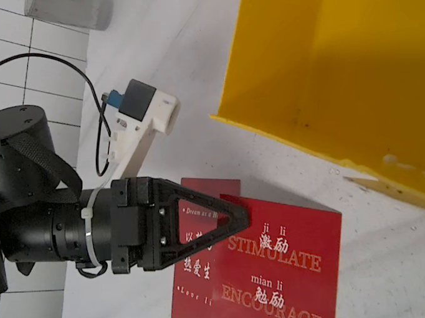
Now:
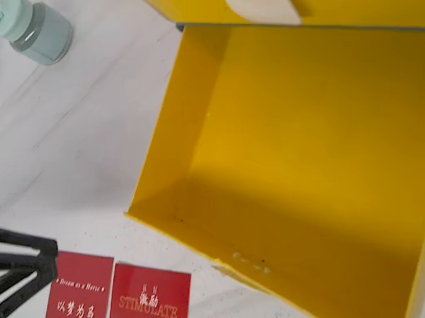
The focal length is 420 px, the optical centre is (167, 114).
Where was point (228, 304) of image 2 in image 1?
[396, 244]
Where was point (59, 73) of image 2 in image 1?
out of view
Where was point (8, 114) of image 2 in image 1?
[127, 50]
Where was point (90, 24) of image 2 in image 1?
out of view
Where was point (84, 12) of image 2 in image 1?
out of view
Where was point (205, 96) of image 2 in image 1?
out of view
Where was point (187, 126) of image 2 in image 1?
out of view
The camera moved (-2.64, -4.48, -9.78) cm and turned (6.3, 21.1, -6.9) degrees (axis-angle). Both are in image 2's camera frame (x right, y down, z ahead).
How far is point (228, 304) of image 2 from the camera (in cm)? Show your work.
In image 1: (396, 244)
Lens distortion: small, but non-square pixels can throw off triangulation
Depth by eye ~ 37.8 cm
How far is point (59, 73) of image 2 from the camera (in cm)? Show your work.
In image 1: out of view, so can't triangulate
Depth by eye ~ 65.8 cm
